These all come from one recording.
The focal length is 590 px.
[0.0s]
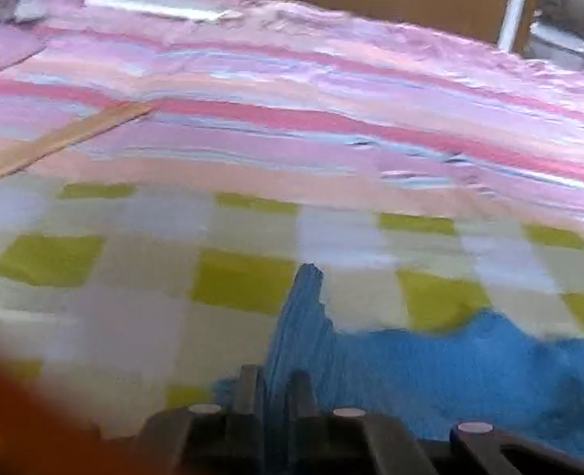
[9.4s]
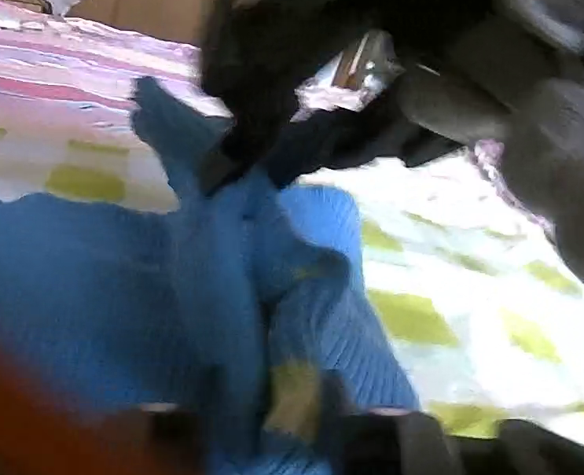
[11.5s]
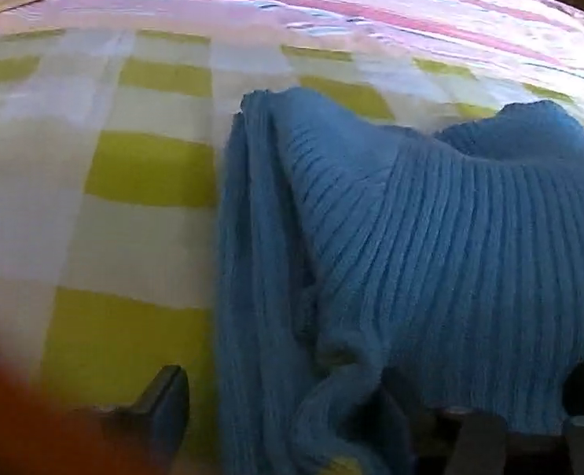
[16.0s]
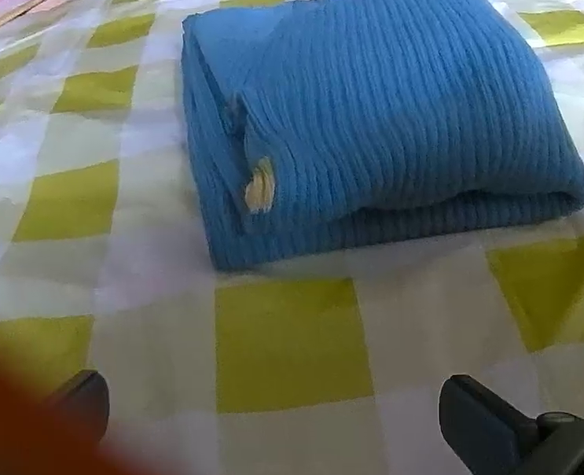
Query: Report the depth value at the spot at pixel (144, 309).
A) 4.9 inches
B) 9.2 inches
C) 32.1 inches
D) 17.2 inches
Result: B
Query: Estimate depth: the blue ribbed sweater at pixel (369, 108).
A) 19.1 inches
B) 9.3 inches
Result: B
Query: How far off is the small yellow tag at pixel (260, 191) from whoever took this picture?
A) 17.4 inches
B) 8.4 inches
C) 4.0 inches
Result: B
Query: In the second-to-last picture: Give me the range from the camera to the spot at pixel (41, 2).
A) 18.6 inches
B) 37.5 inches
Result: A
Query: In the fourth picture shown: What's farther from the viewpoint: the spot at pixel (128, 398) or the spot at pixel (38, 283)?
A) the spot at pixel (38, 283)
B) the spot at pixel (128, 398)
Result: A
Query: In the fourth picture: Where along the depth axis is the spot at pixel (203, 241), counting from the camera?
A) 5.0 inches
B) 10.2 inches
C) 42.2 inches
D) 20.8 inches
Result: B
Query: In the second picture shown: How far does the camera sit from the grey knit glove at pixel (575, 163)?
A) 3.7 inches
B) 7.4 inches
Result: A
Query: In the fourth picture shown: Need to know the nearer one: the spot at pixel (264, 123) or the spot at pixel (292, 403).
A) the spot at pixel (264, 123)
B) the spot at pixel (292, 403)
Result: B
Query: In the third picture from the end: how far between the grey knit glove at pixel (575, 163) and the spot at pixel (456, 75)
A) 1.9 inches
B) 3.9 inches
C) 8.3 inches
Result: A
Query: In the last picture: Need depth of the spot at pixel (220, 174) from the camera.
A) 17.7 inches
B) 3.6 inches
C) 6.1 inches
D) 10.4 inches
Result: D
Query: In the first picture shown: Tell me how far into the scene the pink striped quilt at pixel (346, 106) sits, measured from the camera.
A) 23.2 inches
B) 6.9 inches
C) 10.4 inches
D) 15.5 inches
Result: A
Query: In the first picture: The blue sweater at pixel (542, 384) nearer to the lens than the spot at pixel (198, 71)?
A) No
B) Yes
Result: B
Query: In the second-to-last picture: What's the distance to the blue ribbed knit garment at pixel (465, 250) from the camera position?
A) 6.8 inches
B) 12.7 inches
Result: A
